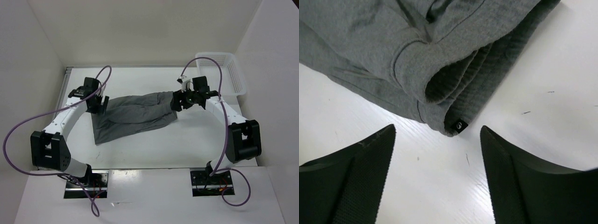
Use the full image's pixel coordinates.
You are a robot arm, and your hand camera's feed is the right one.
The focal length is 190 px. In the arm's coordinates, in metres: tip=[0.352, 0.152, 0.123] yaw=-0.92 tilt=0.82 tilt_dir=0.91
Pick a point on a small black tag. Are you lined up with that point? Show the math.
Small black tag: pixel (456, 127)
Going straight down, the gripper lands at: (461, 112)
Offset right in the image ≈ -0.006 m
Offset up in the image ≈ -0.018 m
Image right, in the arm's axes = (cos(yaw), sin(yaw)) = (cos(-0.92), sin(-0.92)) = (0.606, -0.796)
Image up, in the arm's axes = (-sin(yaw), cos(yaw)) = (0.796, 0.606)
Move = offset right × image right + offset up × image up = -0.006 × (0.606, -0.796) + (-0.018) × (0.796, 0.606) = (-0.018, -0.006) m
Target = tip + move = (0.352, 0.152) + (-0.018, -0.006) = (0.334, 0.146) m
Length of the move = √((-0.018)² + (-0.006)²) = 0.019 m
Lined up (within 0.02 m)? 0.019 < 0.02, so yes
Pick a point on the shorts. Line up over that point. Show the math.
Shorts: pixel (356, 32)
Going straight down, the gripper lands at: (461, 112)
Offset right in the image ≈ -0.132 m
Offset up in the image ≈ 0.103 m
Image right, in the arm's axes = (cos(yaw), sin(yaw)) = (cos(-0.92), sin(-0.92)) = (0.606, -0.796)
Image up, in the arm's axes = (-sin(yaw), cos(yaw)) = (0.796, 0.606)
Move = offset right × image right + offset up × image up = -0.132 × (0.606, -0.796) + 0.103 × (0.796, 0.606) = (0.002, 0.167) m
Target = tip + move = (0.352, 0.152) + (0.002, 0.167) = (0.354, 0.319) m
Length of the move = √(0.002² + 0.167²) = 0.167 m
Lined up before moving (within 0.02 m)? 0.167 ≥ 0.02, so no
